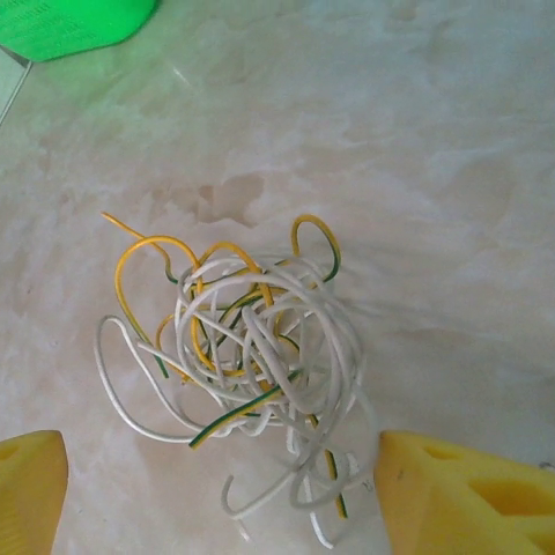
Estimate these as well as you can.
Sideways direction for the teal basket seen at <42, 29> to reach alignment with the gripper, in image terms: right.
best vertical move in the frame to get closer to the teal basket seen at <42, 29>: up
